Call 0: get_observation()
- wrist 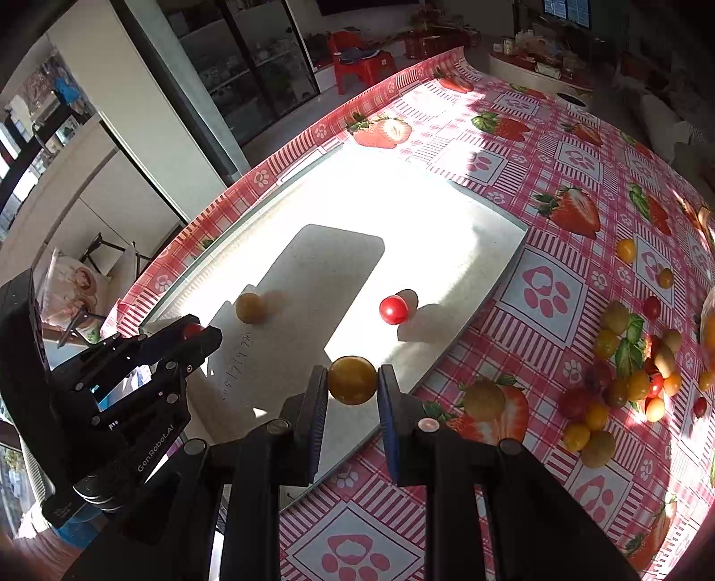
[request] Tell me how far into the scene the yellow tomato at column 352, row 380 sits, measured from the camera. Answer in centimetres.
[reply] The estimated depth of the yellow tomato at column 352, row 380 from the camera is 11.0 centimeters.
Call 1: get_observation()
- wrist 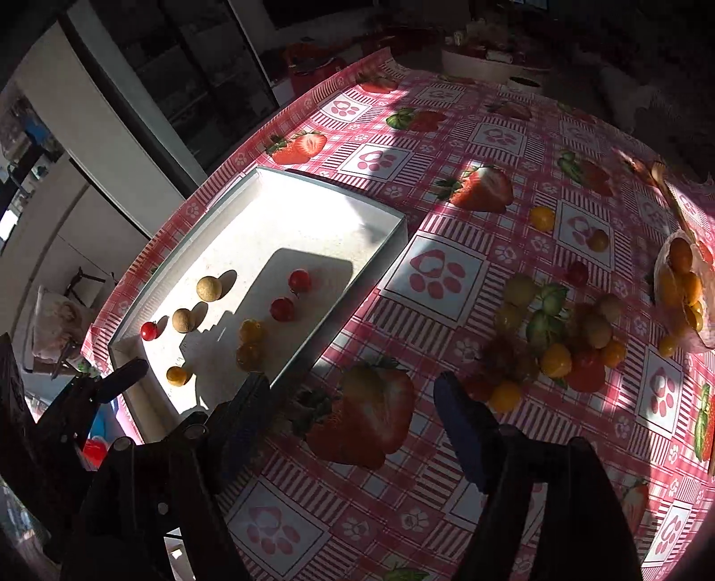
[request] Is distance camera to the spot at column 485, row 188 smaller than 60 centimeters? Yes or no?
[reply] Yes.
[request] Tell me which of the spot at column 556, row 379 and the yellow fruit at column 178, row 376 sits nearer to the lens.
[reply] Out of the spot at column 556, row 379 and the yellow fruit at column 178, row 376, closest to the camera is the spot at column 556, row 379.
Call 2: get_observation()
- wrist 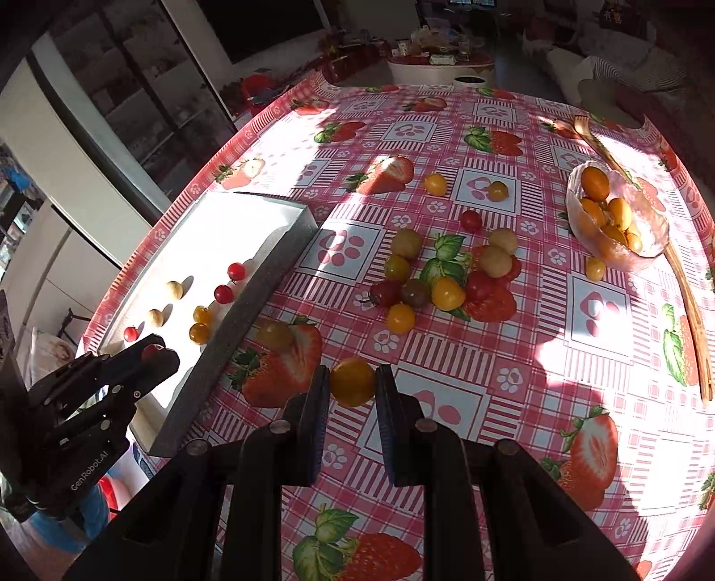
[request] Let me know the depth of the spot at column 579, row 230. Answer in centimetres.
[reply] The distance from the camera to the spot at column 579, row 230 comes out to 17.2 centimeters.
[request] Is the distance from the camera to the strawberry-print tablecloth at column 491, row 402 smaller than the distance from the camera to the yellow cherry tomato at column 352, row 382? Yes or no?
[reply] No.
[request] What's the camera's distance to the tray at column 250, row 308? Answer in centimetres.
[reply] Measured from the camera, the tray at column 250, row 308 is 23.6 centimeters away.
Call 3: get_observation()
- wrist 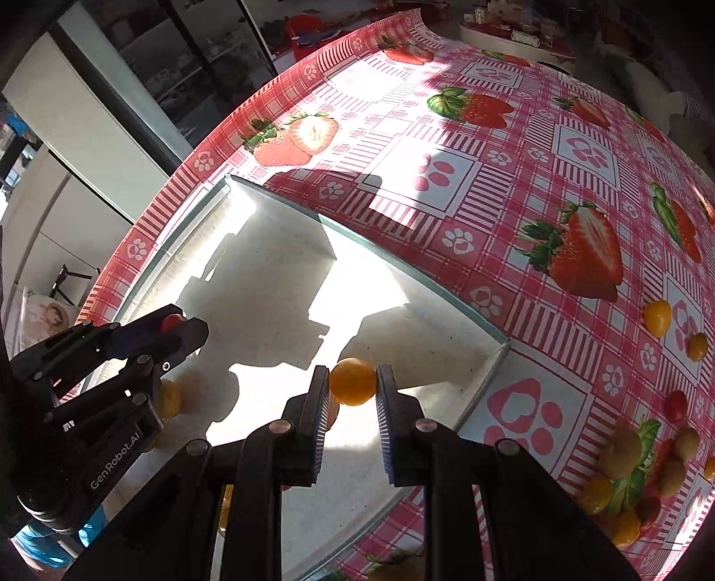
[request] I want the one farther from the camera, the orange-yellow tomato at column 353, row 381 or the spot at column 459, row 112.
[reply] Measured from the camera, the farther of the orange-yellow tomato at column 353, row 381 and the spot at column 459, row 112 is the spot at column 459, row 112.
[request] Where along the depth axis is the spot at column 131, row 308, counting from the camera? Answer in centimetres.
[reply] The spot at column 131, row 308 appears at a camera distance of 15.9 centimeters.
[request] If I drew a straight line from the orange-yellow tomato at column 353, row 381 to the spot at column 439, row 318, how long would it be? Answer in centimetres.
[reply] The real-world distance between the orange-yellow tomato at column 353, row 381 and the spot at column 439, row 318 is approximately 4.8 centimeters.
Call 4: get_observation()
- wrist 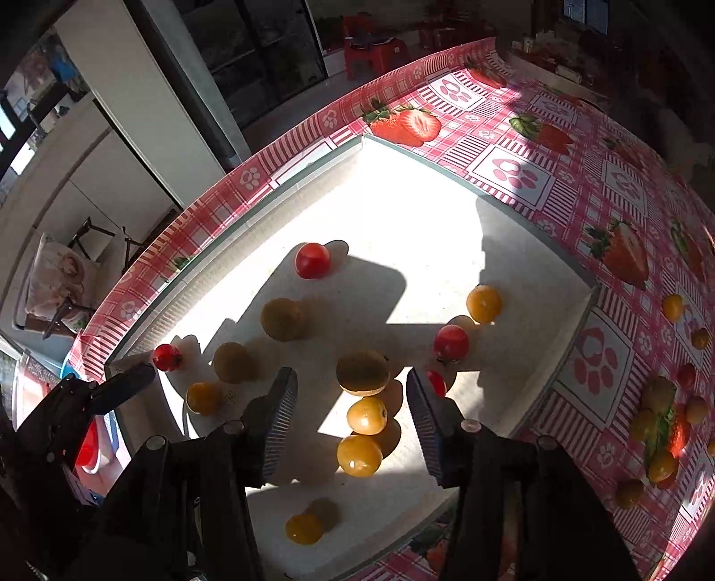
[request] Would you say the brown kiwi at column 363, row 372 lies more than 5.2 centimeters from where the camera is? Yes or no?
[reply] Yes.
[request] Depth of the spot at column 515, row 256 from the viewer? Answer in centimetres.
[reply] In camera coordinates, the spot at column 515, row 256 has a depth of 15.7 centimeters.
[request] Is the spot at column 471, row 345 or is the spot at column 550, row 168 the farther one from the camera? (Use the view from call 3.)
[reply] For the spot at column 471, row 345 versus the spot at column 550, row 168, the deeper object is the spot at column 550, row 168.
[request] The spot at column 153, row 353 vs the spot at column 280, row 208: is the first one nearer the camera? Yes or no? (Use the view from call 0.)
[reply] Yes.
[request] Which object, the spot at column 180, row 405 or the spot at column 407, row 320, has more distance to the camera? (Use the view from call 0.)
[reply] Out of the spot at column 180, row 405 and the spot at column 407, row 320, the one further from the camera is the spot at column 407, row 320.
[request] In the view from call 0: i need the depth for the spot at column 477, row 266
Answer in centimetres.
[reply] The distance from the camera to the spot at column 477, row 266 comes out to 19.6 centimeters.
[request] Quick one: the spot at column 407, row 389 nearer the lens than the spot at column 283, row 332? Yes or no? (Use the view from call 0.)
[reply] Yes.
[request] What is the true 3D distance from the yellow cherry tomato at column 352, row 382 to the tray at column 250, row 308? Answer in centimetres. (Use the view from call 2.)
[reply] The vector from the yellow cherry tomato at column 352, row 382 to the tray at column 250, row 308 has a length of 15.3 centimeters.
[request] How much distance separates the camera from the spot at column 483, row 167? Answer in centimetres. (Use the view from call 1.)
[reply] The spot at column 483, row 167 appears at a camera distance of 25.2 centimeters.
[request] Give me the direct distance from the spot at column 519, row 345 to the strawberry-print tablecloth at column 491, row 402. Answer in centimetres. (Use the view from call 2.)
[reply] The straight-line distance between the spot at column 519, row 345 and the strawberry-print tablecloth at column 491, row 402 is 4.7 centimeters.
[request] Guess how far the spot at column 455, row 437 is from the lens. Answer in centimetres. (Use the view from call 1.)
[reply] Seen from the camera, the spot at column 455, row 437 lies at a depth of 8.3 centimeters.
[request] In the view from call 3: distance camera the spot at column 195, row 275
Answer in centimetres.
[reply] The depth at the spot at column 195, row 275 is 17.8 centimeters.
